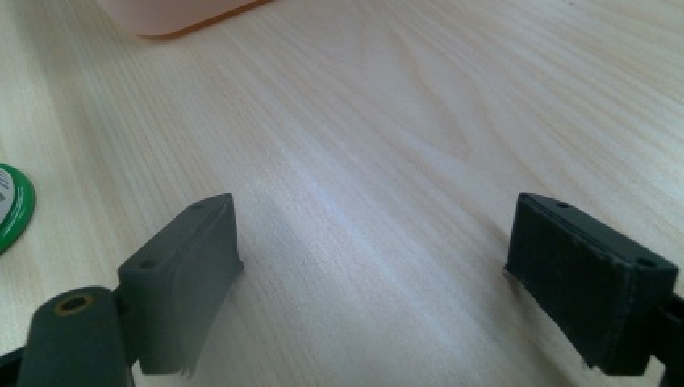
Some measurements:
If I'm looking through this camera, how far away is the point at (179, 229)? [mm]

74 mm

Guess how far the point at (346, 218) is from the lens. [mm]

110 mm

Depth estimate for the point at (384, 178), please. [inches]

4.6 in

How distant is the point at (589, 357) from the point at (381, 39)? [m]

0.132 m

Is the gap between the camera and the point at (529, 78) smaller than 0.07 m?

no

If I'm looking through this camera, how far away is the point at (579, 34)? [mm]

151 mm

